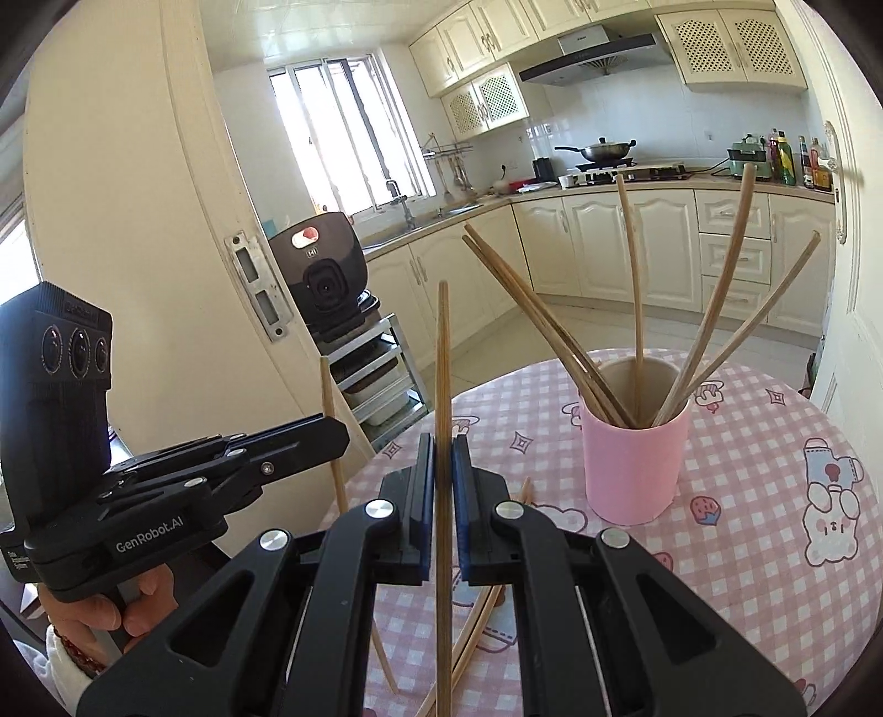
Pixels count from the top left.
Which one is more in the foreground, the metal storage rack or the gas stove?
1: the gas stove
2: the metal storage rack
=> 2
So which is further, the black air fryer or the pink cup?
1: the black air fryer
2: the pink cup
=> 1
